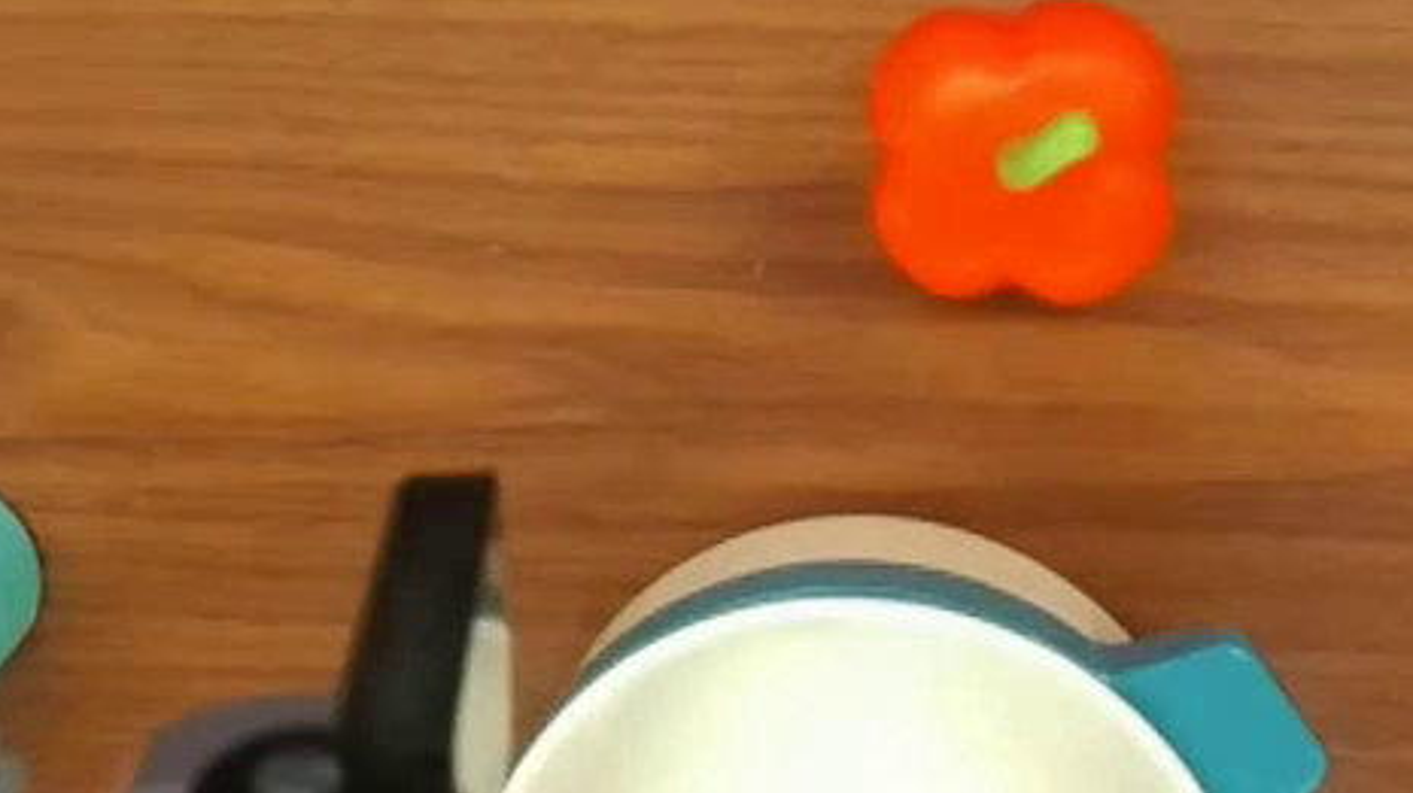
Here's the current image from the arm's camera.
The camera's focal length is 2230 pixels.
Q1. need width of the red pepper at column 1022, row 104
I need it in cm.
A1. 4.2 cm

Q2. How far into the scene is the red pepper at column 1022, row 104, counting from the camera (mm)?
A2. 329 mm

